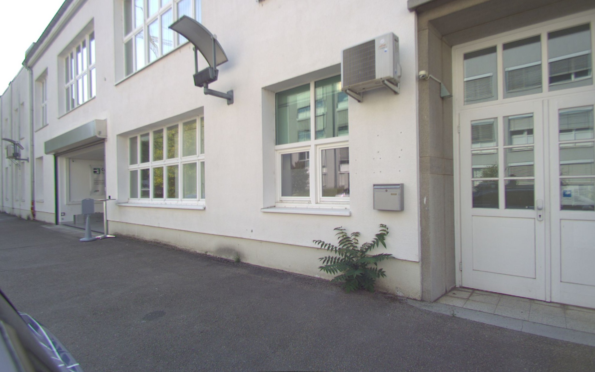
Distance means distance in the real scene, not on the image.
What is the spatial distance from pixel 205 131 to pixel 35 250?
5.29 metres

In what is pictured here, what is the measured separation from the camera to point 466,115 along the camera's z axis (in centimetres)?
411

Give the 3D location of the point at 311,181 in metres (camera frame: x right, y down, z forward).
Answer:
(0.31, -0.05, 5.13)

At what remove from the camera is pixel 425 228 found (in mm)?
3677

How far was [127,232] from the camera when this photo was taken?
9.18 meters

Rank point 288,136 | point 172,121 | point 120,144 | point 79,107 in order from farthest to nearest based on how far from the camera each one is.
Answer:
point 79,107 → point 120,144 → point 172,121 → point 288,136

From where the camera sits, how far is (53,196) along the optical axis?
1439cm

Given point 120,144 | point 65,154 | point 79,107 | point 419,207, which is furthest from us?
point 65,154

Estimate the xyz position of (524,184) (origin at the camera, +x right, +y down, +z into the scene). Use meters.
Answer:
(5.22, -0.02, 6.98)

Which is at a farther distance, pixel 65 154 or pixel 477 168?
pixel 65 154

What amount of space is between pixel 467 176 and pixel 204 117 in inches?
197

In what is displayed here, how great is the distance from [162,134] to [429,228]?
777 centimetres

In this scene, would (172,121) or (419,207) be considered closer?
(419,207)

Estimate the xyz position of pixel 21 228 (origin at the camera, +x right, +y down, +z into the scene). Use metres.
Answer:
(-12.09, 1.87, 13.75)

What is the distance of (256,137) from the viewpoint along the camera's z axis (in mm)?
5517

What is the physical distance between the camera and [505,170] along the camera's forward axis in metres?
3.84

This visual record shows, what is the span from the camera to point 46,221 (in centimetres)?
1544

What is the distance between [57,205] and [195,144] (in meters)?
10.8

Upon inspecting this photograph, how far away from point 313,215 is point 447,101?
2354mm

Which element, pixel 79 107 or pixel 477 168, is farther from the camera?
pixel 79 107

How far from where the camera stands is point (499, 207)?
12.7ft

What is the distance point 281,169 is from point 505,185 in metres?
3.38

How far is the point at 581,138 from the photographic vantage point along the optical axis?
3.40 metres
